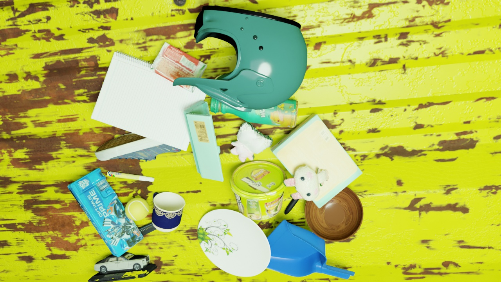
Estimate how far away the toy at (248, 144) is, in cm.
92.4
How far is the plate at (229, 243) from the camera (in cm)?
103.5
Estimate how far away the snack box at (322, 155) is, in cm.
89.6
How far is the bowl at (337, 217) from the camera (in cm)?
94.8
